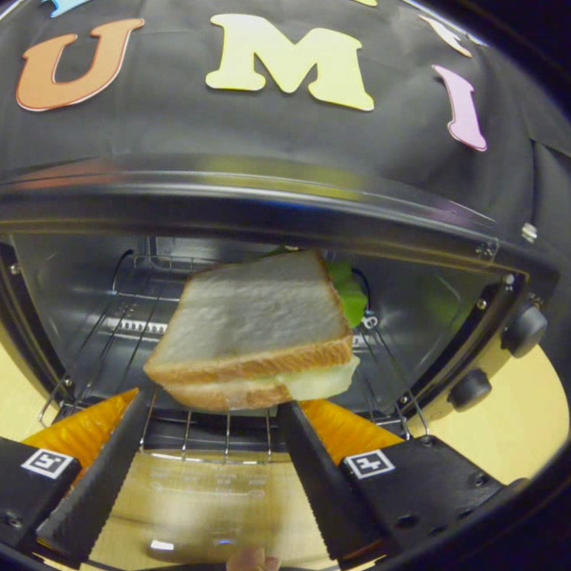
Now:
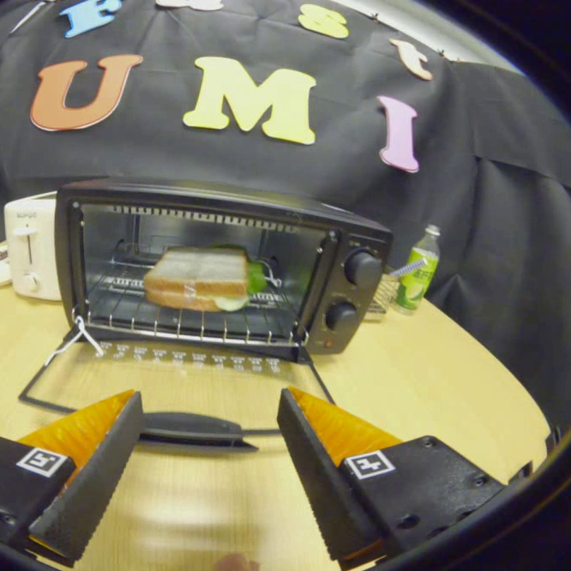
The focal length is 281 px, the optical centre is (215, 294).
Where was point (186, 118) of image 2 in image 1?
[209, 79]
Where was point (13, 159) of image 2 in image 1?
[1, 149]
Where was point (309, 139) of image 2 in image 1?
[368, 105]
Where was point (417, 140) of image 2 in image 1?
[479, 115]
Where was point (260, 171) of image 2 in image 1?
[313, 142]
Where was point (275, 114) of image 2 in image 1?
[322, 74]
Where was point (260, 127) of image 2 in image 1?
[306, 88]
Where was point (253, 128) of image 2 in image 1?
[297, 89]
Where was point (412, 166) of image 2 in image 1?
[481, 144]
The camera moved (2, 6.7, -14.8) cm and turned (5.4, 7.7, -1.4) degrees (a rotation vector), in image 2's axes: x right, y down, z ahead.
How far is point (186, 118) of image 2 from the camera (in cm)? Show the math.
In image 1: (209, 79)
Lens distortion: too large to triangulate
Estimated depth ≈ 56.4 cm
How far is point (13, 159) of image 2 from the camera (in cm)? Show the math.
In image 1: (1, 149)
Lens distortion: too large to triangulate
Estimated depth ≈ 52.0 cm
